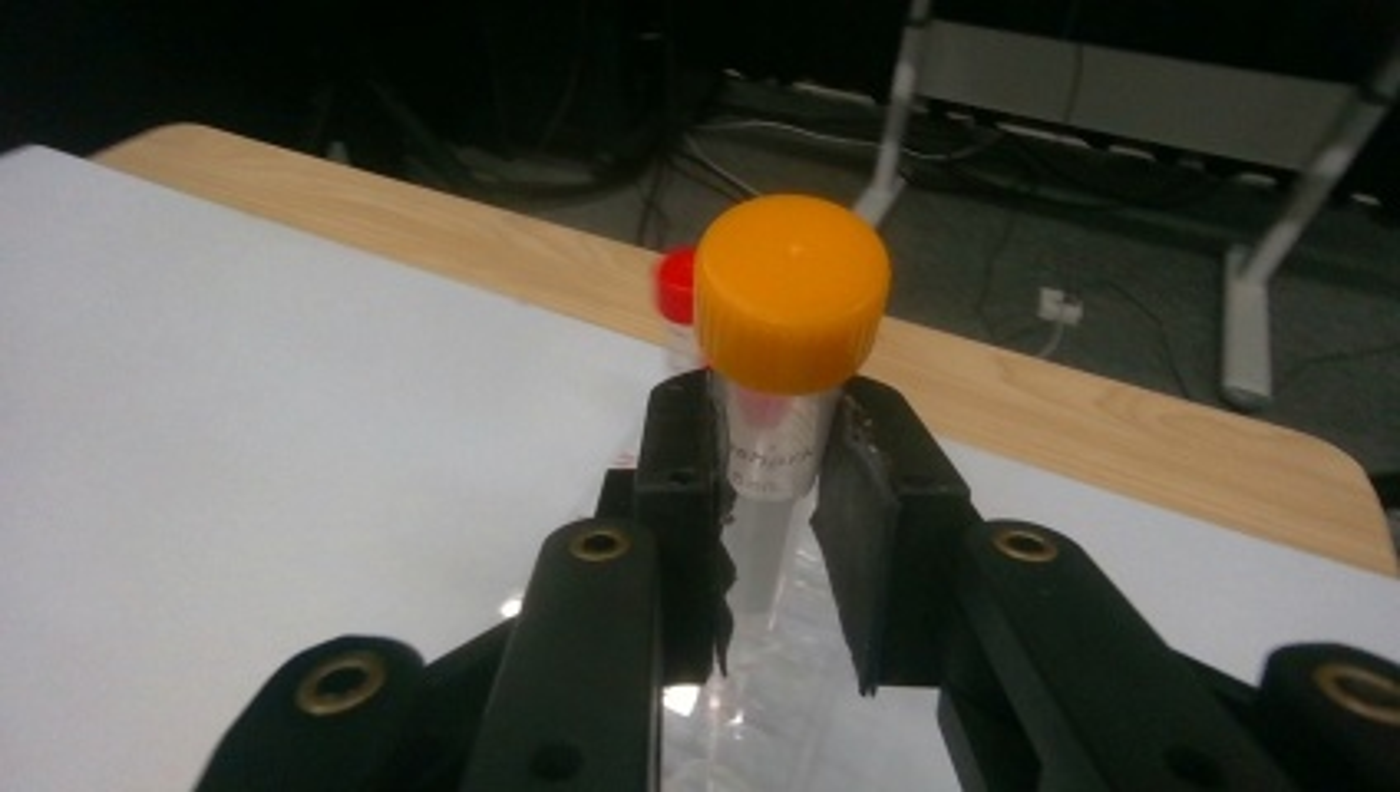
**Question:** To focus on the red cap located at (671, 288) instead of the orange cap located at (790, 255), should a photographer set the lens nearer or farther?
**Answer:** farther

**Question:** Which wording, closer to or farther from, turns 'the orange cap located at (790, 255) is ___ the lens than the red cap located at (671, 288)' into a correct statement?
**Answer:** closer to

